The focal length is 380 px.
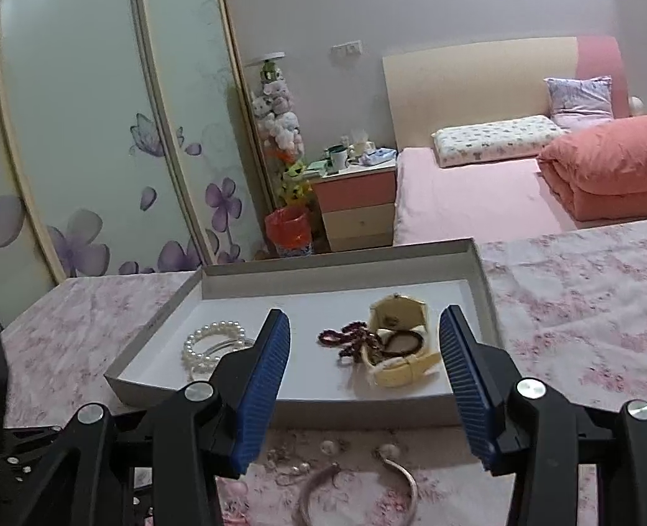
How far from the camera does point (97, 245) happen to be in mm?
1174

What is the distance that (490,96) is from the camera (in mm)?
1848

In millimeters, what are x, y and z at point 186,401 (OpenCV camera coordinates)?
(-30, 31, 77)

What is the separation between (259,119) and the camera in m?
2.11

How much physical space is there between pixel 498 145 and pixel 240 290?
1.57 m

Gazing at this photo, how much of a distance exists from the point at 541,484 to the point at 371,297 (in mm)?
335

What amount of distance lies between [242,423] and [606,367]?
26.1cm

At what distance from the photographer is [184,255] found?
1.67 metres

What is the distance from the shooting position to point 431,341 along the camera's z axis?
0.30 meters

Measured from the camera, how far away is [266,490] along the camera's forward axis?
21.4 centimetres

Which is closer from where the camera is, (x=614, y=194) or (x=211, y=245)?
(x=614, y=194)

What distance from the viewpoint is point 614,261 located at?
31.3cm

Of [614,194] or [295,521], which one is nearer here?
[295,521]

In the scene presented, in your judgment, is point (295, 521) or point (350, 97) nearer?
point (295, 521)

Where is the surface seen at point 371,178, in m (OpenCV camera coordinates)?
(0.250, -0.440, 1.950)

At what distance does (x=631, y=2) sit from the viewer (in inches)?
53.35

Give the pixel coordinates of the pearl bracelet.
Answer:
[208,345]

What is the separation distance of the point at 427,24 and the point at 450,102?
0.49m
